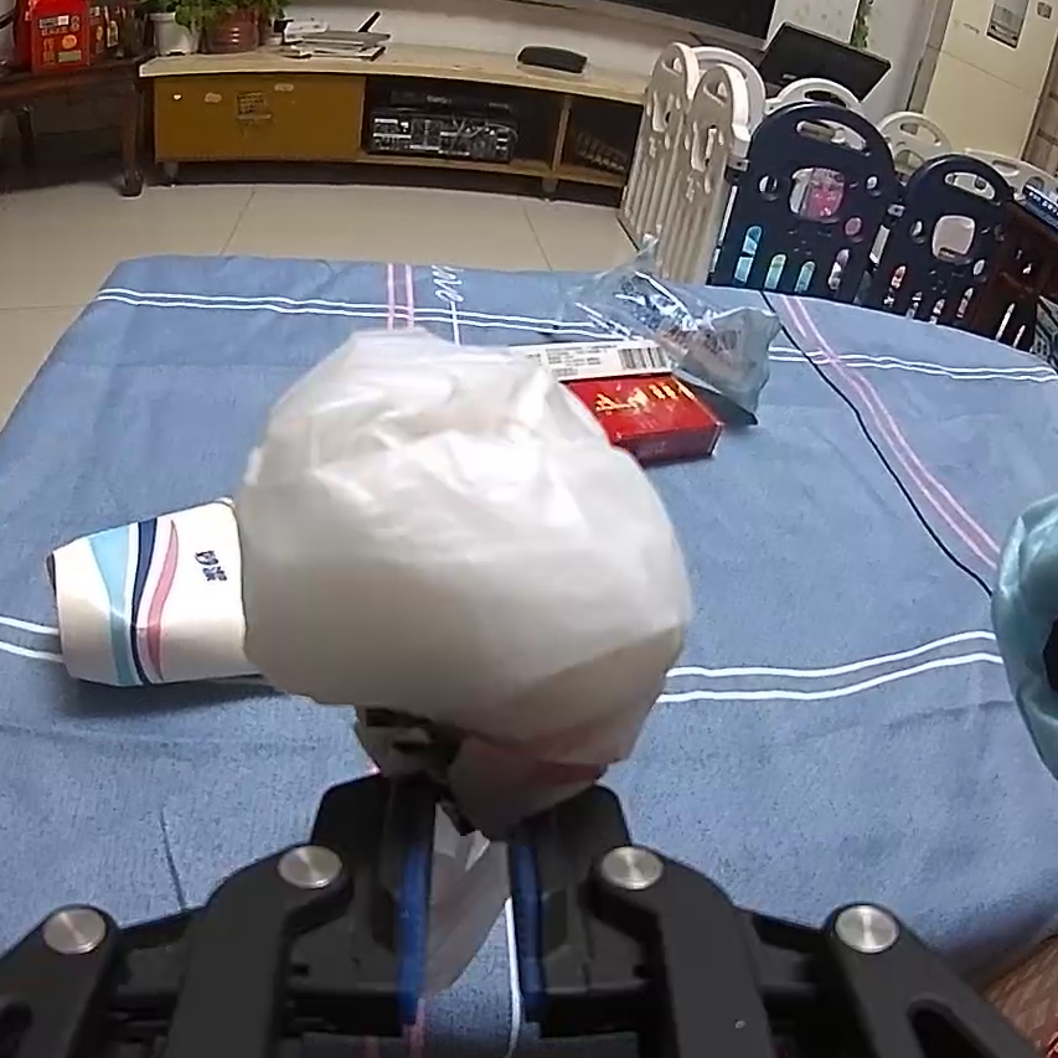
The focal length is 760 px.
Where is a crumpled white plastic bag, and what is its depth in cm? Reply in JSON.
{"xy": [463, 561], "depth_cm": 7.2}
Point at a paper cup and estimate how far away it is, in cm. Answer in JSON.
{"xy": [153, 610], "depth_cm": 25.2}
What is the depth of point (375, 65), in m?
1.795
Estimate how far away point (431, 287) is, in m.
0.547
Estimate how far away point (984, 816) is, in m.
0.259
